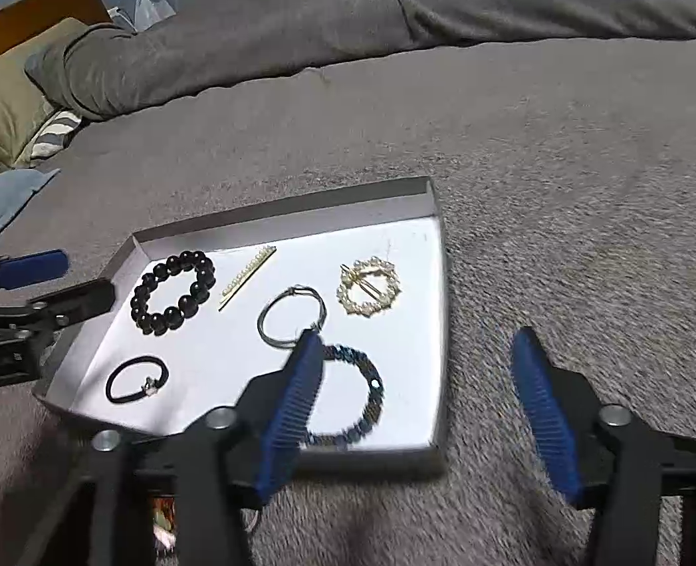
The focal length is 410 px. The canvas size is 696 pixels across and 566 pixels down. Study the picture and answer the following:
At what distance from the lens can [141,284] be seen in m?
0.357

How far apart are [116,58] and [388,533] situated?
1248 millimetres

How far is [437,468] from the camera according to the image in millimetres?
163

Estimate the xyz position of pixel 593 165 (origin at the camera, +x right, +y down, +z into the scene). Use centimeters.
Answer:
(20.1, -9.5, 28.3)

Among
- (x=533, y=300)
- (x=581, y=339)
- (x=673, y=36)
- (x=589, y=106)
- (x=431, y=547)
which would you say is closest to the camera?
(x=431, y=547)

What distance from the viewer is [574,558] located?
11.9 cm

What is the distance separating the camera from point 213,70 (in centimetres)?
74.0

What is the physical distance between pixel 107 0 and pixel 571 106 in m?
2.113

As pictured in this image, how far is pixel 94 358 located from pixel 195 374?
125 millimetres

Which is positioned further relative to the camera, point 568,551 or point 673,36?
point 673,36

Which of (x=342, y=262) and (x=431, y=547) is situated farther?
(x=342, y=262)

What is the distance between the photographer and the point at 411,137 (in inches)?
15.57

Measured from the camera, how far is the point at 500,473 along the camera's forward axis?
158 millimetres

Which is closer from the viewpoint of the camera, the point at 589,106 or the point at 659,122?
the point at 659,122

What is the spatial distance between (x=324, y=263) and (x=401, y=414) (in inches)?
5.24

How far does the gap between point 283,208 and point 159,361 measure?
0.149m

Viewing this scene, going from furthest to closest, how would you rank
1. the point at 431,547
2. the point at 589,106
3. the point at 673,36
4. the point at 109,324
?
the point at 673,36, the point at 589,106, the point at 109,324, the point at 431,547

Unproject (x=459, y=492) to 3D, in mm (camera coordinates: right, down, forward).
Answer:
(45, 93, 158)

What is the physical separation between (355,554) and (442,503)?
0.148ft

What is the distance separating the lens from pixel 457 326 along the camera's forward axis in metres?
0.223

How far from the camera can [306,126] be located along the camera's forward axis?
489 mm

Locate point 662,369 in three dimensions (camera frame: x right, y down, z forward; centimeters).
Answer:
(15.5, 4.9, 15.9)

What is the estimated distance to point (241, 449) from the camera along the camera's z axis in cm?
7.7
